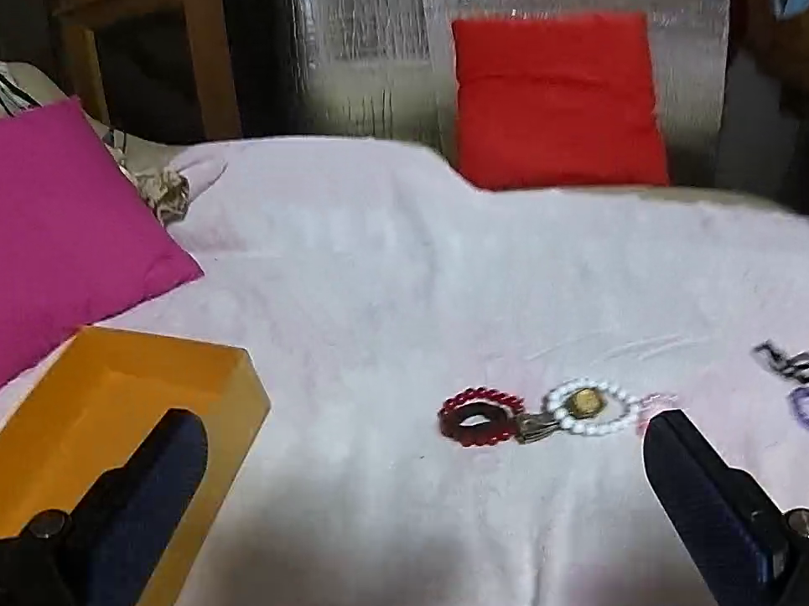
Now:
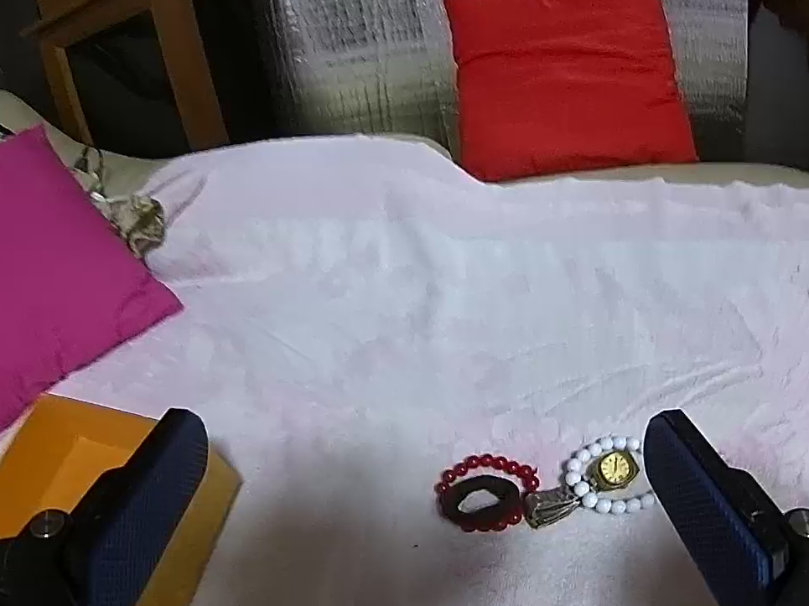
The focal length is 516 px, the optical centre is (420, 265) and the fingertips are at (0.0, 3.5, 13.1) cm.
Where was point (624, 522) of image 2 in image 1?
[596, 441]
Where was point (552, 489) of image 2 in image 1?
[536, 415]
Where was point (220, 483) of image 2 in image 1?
[248, 412]
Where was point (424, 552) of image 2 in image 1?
[429, 462]
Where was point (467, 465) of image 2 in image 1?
[465, 396]
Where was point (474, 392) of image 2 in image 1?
[471, 343]
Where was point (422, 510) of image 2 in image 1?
[427, 429]
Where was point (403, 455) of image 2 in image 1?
[410, 386]
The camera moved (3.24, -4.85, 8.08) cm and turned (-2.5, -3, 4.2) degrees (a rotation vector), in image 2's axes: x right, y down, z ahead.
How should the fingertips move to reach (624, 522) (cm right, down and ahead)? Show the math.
Match in image 1: (596, 441)
Lens distortion: too large to triangulate
Depth by eye ≈ 26.0 cm
Right of the camera ≈ 12.0 cm
Down from the camera ≈ 15.1 cm
Offset = (right, down, depth) - fingertips = (12.0, 15.1, 26.0) - (0.0, 3.5, 13.1) = (12.0, 11.6, 12.9) cm
Would closing now pinch that exact spot? no
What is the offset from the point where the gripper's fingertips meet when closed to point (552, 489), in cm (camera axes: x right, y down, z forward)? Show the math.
Match in image 1: (536, 415)
Lens distortion: too large to triangulate
Depth by eye ≈ 28.9 cm
Right of the camera ≈ 8.1 cm
Down from the camera ≈ 13.8 cm
Offset = (right, down, depth) - fingertips = (8.1, 13.8, 28.9) - (0.0, 3.5, 13.1) = (8.1, 10.3, 15.8) cm
Would closing now pinch that exact spot? no
